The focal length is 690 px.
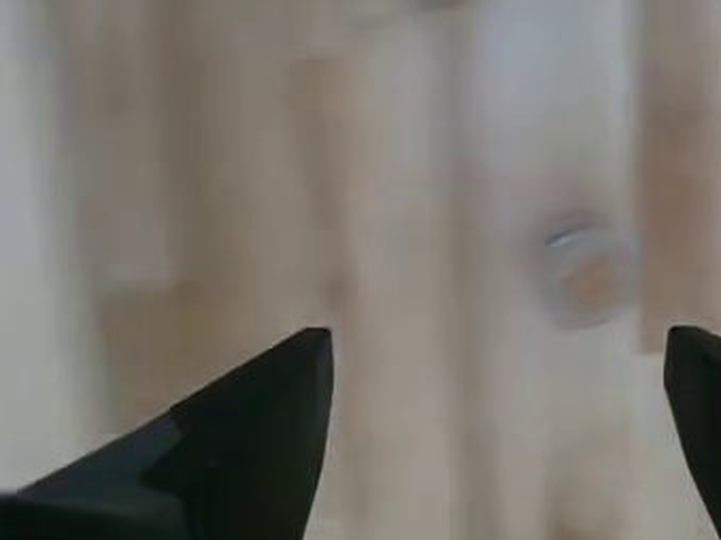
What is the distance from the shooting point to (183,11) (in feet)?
1.072

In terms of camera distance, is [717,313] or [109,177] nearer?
[717,313]

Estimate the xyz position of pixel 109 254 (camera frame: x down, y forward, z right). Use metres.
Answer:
(-0.008, 0.361, -0.123)

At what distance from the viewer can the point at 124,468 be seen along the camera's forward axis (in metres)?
0.067

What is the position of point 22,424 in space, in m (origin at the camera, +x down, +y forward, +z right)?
(0.082, 0.394, -0.178)

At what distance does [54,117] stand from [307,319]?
6.27 inches

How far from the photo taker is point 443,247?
316 millimetres

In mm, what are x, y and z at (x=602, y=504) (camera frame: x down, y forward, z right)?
(112, 320, 116)

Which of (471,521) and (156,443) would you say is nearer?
(156,443)

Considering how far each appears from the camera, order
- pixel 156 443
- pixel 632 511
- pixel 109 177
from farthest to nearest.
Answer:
pixel 109 177 → pixel 632 511 → pixel 156 443

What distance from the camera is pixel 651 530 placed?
316 mm

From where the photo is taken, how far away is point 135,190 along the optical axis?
35.1 cm

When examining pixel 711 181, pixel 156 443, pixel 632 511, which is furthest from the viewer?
pixel 632 511

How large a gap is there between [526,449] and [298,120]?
188mm

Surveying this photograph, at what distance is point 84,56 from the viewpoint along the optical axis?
0.344 meters

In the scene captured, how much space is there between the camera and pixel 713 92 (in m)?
0.272

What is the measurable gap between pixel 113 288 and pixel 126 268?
13mm

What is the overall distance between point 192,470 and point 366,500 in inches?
11.88

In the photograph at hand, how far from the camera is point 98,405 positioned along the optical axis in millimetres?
380

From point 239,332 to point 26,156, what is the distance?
13.8cm

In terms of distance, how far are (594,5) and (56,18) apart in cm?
25.2

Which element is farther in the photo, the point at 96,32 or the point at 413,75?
the point at 96,32

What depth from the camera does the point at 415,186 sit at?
0.314 metres
